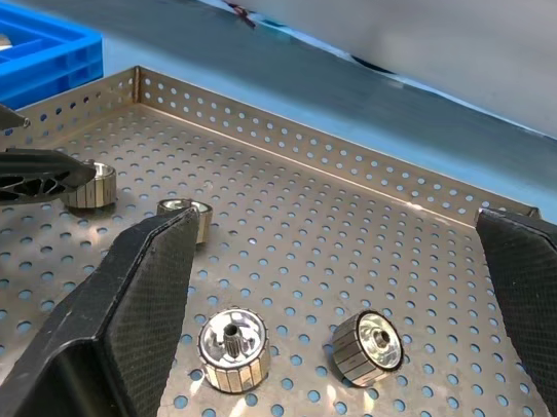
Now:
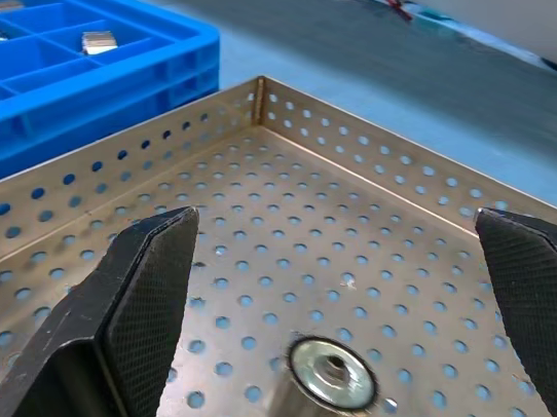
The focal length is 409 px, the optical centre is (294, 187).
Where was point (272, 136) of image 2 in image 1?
[149, 109]
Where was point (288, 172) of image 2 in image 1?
[164, 132]
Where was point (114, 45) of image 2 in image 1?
[9, 45]
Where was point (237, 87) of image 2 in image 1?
[118, 74]
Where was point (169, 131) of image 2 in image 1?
[73, 104]
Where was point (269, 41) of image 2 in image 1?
[138, 43]
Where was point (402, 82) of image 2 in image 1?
[246, 72]
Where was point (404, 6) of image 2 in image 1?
[249, 15]
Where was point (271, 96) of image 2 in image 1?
[146, 80]
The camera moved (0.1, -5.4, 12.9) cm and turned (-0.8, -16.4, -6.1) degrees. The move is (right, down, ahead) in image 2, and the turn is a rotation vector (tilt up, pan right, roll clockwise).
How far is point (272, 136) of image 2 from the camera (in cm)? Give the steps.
In image 1: (149, 109)
Lens distortion: small
Corrected for the turn = (149, 109) rotated by (0.8, 16.4, 6.1) degrees = (280, 99)
Shift in y = 99 - 136 = -37 px
Pixels from centre = 99 - 187 = -88 px
Depth = (focal length × move down - pixels from centre × move ahead) / shift = (409 × (-5.4) - (-88) × 12.9) / (-37) = (-2208.6 - (-1135.2)) / (-37) = -1073.4 / (-37) = 29.0 cm
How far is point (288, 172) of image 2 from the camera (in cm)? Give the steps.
In image 1: (164, 132)
Lens distortion: small
Corrected for the turn = (164, 132) rotated by (0.8, 16.4, 6.1) degrees = (291, 122)
Shift in y = 122 - 172 = -50 px
Pixels from centre = 122 - 187 = -65 px
Depth = (focal length × move down - pixels from centre × move ahead) / shift = (409 × (-5.4) - (-65) × 12.9) / (-50) = (-2208.6 - (-838.5)) / (-50) = -1370.1 / (-50) = 27.4 cm
